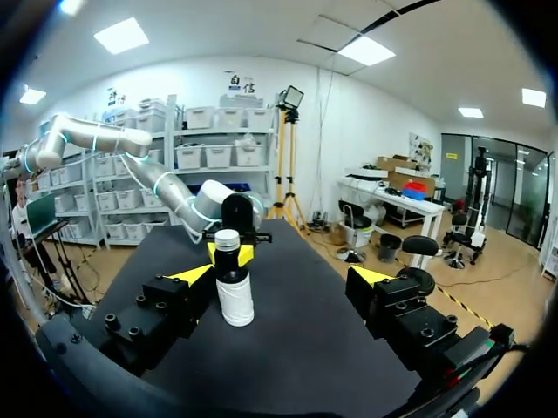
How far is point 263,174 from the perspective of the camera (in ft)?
8.016

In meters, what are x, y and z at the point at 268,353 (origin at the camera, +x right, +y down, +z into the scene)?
(-0.027, 0.262, 0.250)

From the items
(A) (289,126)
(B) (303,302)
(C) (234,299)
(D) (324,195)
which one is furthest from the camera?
(D) (324,195)

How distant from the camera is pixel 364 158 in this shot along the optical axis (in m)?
2.887

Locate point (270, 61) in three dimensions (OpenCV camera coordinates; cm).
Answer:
(-18.1, -208.5, 203.8)

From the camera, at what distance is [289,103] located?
1671 mm

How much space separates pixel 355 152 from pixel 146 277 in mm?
3088

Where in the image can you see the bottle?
[233, 298]

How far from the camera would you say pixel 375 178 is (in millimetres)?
2145

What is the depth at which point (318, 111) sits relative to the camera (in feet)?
8.031

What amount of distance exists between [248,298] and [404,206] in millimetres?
1789

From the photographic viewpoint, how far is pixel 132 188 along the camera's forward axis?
175.9 cm

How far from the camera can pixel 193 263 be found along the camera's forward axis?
0.503 meters

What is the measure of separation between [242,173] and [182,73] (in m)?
1.735

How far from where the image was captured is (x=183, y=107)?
6.114 ft

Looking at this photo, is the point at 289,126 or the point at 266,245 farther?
the point at 289,126

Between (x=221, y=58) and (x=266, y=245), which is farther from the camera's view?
(x=221, y=58)

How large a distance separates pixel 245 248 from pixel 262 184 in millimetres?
2212
